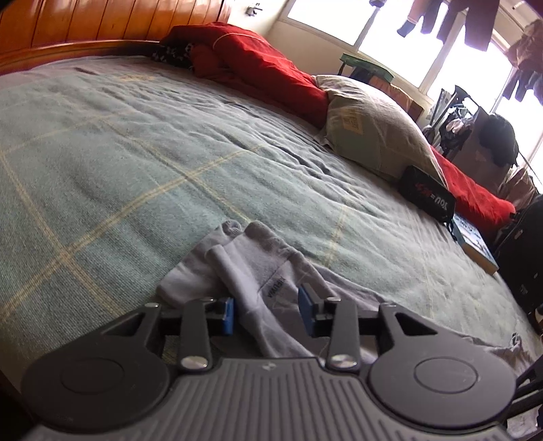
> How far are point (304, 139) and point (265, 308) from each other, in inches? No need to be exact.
Best guess: 19 inches.
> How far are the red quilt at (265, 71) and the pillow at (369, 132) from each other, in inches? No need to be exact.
Best guess: 14 inches.
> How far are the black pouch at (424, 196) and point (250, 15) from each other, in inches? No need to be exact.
Best guess: 74 inches.
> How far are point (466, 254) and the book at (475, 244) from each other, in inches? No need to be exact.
Best guess: 4 inches.
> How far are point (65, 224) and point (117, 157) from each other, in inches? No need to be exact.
Best guess: 4 inches.
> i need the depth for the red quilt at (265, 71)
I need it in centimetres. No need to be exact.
I'd say 67 centimetres.
